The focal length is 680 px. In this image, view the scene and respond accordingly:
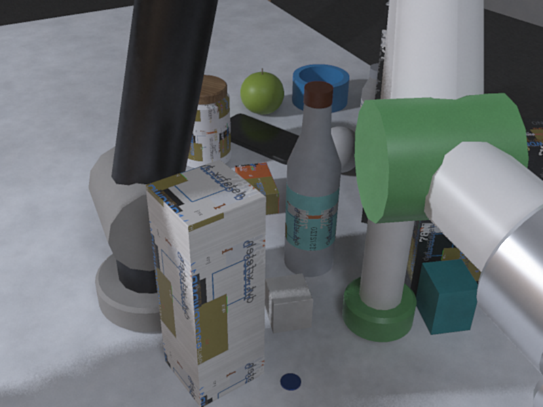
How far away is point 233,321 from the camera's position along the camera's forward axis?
61.2 centimetres

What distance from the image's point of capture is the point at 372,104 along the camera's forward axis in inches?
12.31

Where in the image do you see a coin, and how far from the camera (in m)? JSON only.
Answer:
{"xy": [290, 381], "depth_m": 0.673}

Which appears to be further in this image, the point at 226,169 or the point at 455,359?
the point at 455,359

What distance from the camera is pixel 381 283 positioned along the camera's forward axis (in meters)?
0.691

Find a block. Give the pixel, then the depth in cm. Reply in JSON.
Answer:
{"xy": [446, 296], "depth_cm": 70.0}

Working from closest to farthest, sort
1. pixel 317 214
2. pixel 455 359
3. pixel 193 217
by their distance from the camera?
1. pixel 193 217
2. pixel 455 359
3. pixel 317 214

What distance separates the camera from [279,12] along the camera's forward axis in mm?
1547

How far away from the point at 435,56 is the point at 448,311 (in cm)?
44.4

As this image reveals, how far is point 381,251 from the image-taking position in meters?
0.668

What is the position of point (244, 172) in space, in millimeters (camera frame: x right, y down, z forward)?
(-38, -42, 928)

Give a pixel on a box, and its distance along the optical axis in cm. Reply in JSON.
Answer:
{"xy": [210, 277], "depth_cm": 56.6}

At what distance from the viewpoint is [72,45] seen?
1.372m

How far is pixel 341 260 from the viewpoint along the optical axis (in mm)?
831

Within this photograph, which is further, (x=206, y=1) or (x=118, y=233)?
(x=118, y=233)

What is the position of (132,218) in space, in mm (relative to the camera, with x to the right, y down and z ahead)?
(-132, 14, 644)

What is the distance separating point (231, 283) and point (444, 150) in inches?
12.70

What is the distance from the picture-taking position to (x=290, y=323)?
0.726 meters

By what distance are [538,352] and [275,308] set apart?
47.4cm

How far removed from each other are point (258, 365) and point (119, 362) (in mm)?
145

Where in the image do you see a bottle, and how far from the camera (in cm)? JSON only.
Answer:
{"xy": [313, 188], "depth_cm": 73.2}
